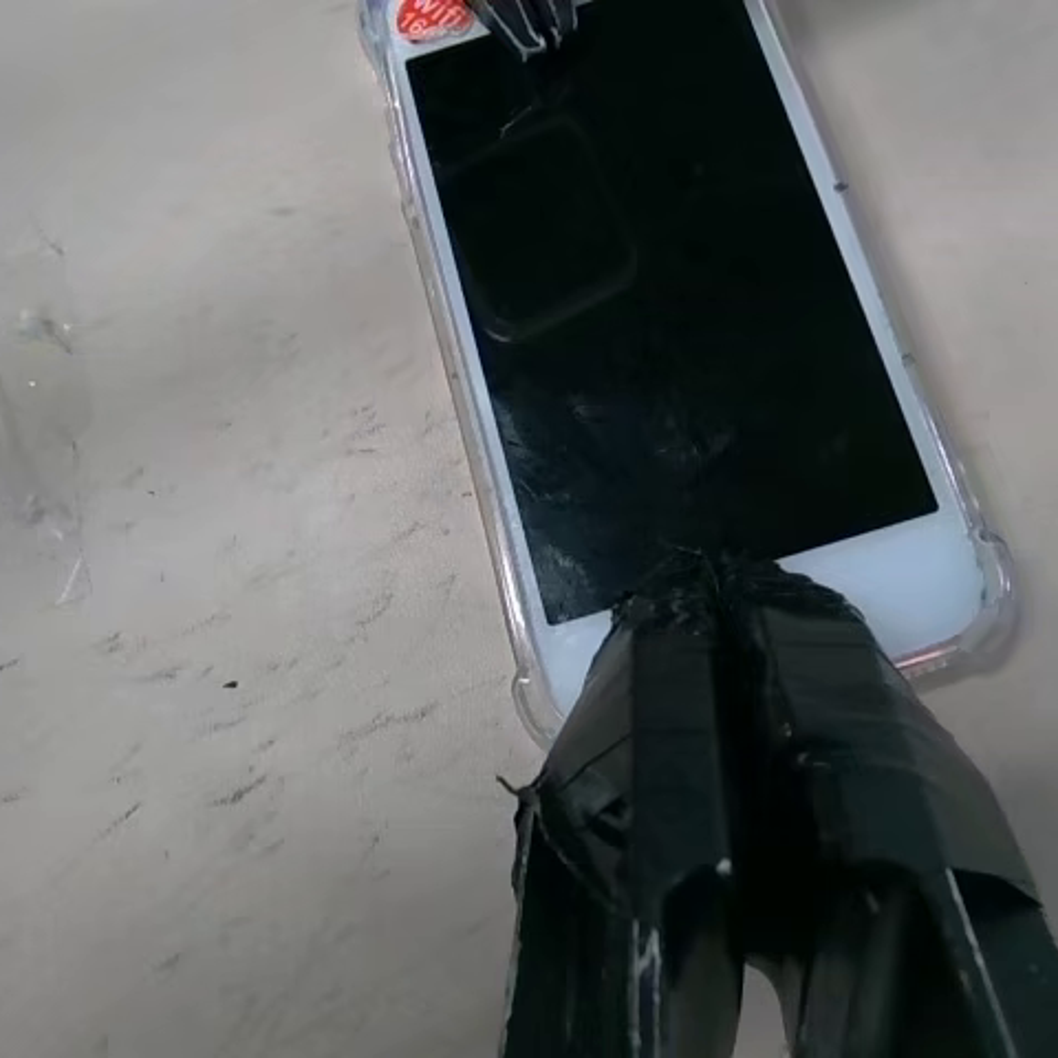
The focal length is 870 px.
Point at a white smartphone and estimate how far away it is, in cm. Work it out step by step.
Position in the image: (684, 375)
Opposite edges: (452, 381), (875, 283)
Size in pixels = √((875 − 452)² + (381 − 283)²) = 434 px
Physical size ≈ 5.8 cm
Distance from the camera = focal length × physical size / size in pixels = 870 × 5.8 / 434 = 11.6 cm
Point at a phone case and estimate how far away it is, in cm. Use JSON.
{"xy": [981, 644], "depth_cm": 10.3}
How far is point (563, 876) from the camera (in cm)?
6.1
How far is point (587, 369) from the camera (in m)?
0.12
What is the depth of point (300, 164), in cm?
13.2
